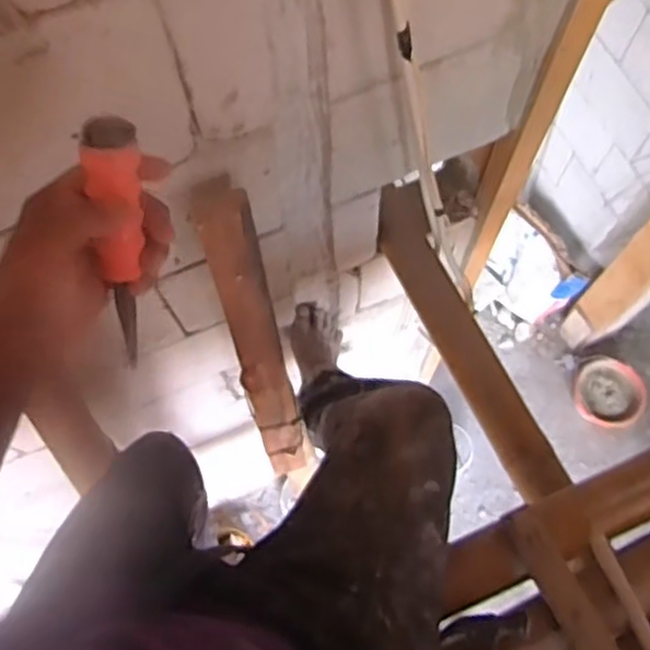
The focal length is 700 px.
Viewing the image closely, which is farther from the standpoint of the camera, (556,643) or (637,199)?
(637,199)

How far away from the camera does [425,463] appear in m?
0.689

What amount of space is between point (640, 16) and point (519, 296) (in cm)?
99.8

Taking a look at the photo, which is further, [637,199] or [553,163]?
[553,163]

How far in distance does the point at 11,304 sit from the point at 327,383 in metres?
0.710

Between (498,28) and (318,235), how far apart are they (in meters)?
0.339

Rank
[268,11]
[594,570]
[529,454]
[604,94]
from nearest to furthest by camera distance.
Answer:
[268,11] < [594,570] < [529,454] < [604,94]

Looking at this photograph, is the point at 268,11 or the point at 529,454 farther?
the point at 529,454

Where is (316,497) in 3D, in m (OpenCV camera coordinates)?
(-0.008, 0.172, 0.702)

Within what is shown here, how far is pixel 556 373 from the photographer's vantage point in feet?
7.755

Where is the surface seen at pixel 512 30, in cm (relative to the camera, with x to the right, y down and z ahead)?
(17.7, -27.8, 66.2)

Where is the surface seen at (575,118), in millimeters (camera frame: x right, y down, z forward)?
(726, -599, 2038)

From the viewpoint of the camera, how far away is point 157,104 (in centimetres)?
54.7

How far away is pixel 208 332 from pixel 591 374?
1.616m

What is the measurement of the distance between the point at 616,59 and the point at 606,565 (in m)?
1.480

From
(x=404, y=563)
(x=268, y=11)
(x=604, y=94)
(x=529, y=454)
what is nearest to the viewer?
(x=268, y=11)

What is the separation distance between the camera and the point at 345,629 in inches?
22.46

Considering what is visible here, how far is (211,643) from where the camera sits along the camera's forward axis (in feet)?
1.429

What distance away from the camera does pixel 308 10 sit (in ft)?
1.741

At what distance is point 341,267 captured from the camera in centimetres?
101.9

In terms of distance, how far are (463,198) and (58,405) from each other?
60.6 centimetres

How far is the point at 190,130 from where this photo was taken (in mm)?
596

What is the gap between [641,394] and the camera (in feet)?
7.202
